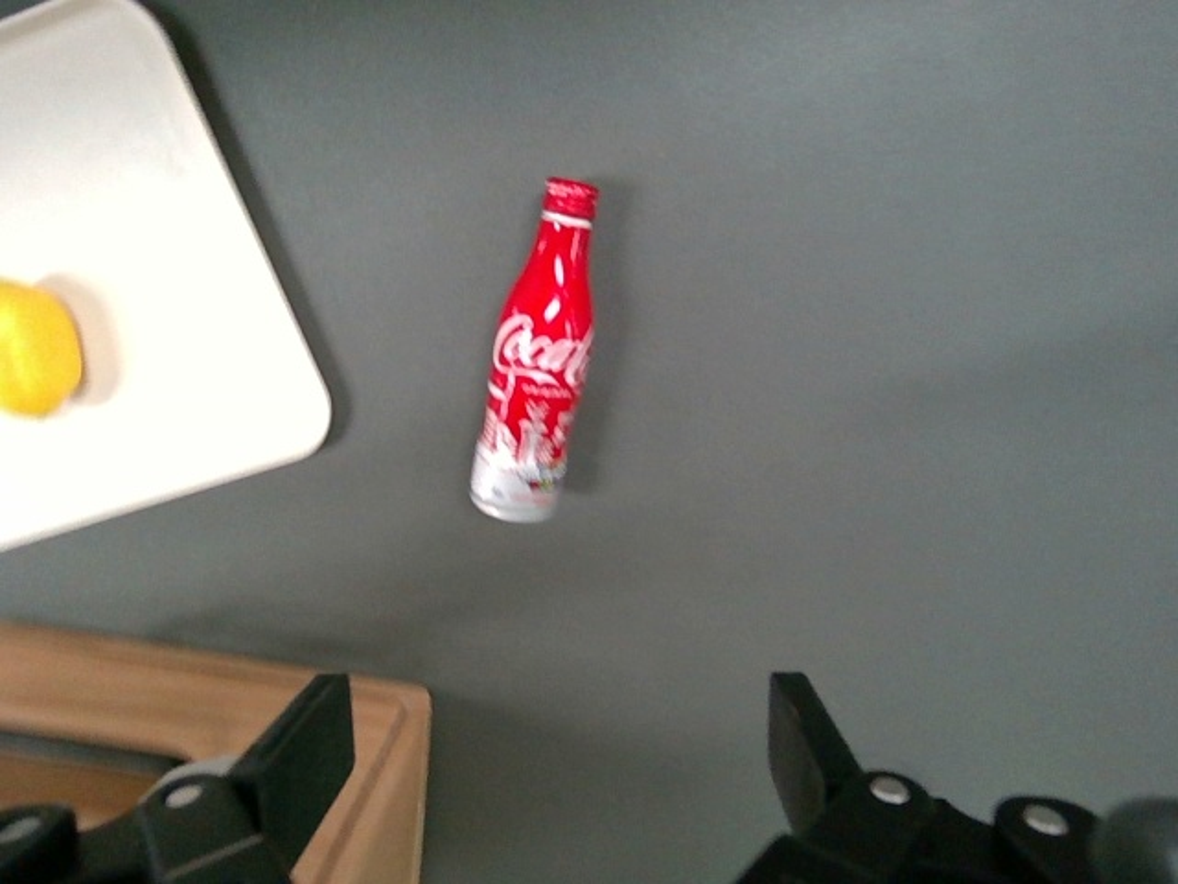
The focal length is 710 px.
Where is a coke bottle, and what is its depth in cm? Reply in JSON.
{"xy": [534, 360], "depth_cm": 37.3}
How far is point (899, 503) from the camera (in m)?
0.45
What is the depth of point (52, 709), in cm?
43.7
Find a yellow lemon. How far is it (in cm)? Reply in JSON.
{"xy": [34, 348], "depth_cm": 40.1}
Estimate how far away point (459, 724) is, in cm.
51.7
